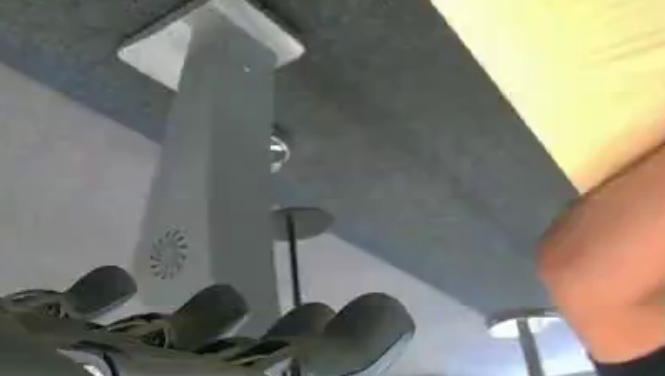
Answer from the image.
pixel x=264, y=273 observed depth	1.33 m.
depth at pixel x=323, y=10	1.52 m.
pixel x=324, y=291 distance to camera	3.25 m.
pixel x=20, y=89 / pixel x=223, y=42 distance	0.55 m.
distance from camera to pixel x=468, y=269	3.15 m.
